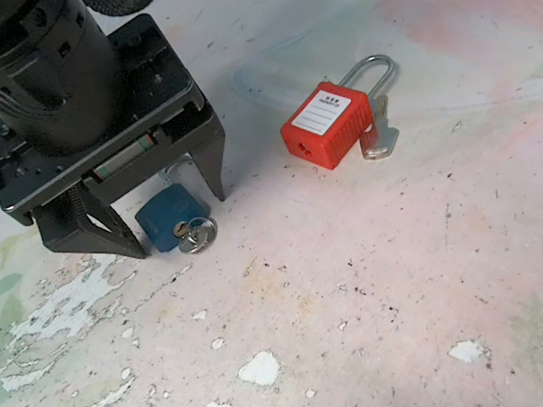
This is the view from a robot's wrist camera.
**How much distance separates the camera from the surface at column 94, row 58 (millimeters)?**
225 mm

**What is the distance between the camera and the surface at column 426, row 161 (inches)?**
11.1 in

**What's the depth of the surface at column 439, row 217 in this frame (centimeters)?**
25.3 cm

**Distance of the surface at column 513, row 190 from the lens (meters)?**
0.246 m

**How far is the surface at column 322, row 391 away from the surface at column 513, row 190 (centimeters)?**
13.8 cm

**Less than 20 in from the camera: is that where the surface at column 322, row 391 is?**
yep

